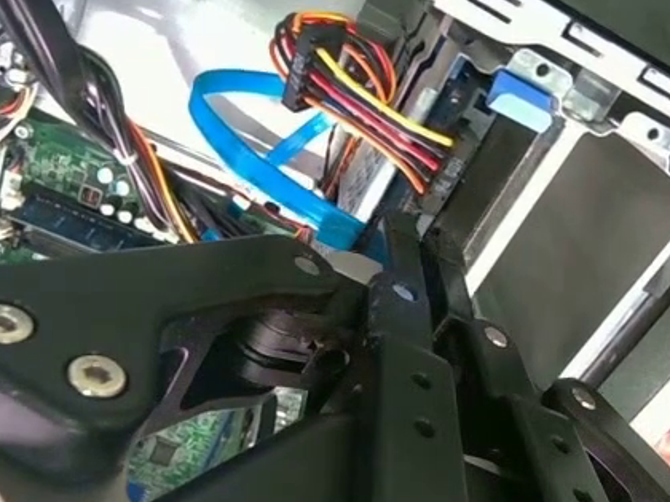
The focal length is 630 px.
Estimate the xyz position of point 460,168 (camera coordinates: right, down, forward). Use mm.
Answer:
(33, -22, 168)

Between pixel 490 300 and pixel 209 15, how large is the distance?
19.7 cm

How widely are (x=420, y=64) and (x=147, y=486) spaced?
0.35 meters

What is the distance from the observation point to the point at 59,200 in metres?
0.33

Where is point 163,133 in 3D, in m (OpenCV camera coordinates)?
(-0.089, -0.061, 0.338)

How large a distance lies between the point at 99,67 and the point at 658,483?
23.9 cm

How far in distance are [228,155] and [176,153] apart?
0.18 meters

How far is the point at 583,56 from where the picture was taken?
5.85 inches

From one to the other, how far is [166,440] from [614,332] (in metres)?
0.32

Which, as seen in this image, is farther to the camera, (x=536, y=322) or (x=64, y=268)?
(x=536, y=322)

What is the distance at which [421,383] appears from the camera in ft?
0.30

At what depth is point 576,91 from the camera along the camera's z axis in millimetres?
164

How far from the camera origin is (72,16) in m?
0.25

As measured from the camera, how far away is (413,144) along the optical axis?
0.17 m

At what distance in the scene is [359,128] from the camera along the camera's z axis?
17.4cm

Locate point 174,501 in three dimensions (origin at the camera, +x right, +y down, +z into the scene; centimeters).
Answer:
(-1.7, 2.7, 6.7)

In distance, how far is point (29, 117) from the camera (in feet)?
1.05

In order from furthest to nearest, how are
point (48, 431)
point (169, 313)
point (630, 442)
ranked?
point (630, 442) → point (169, 313) → point (48, 431)

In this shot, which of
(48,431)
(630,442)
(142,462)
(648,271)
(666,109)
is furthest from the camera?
(142,462)

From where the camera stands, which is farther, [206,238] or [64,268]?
[206,238]

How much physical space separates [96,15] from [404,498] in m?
0.31

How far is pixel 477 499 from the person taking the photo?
85 mm

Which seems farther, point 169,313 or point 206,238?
point 206,238
